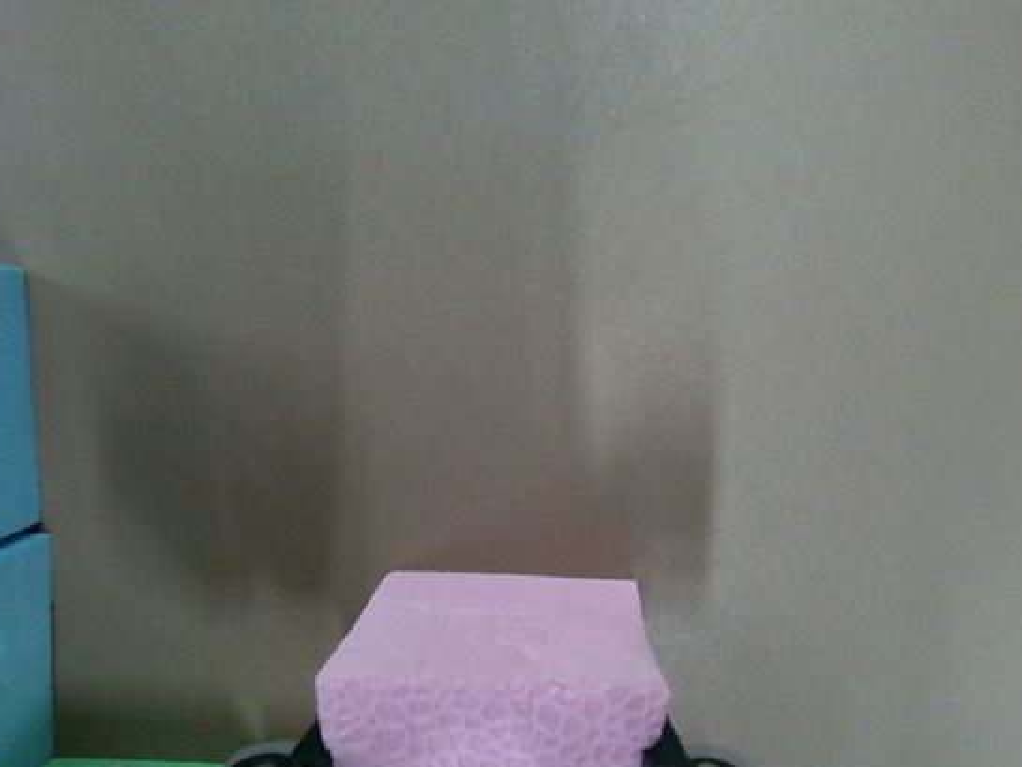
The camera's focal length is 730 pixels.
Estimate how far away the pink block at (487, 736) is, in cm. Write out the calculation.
Physical size ≈ 5.7 cm
Edge pixels: (325, 736), (657, 736)
Size in the image = 657 - 325 = 332 px
Distance from the camera = focal length · physical size / size in the image = 730 · 5.7 / 332 = 12.5 cm
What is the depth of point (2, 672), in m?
0.161
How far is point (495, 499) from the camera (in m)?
0.172
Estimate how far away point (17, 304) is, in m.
0.161
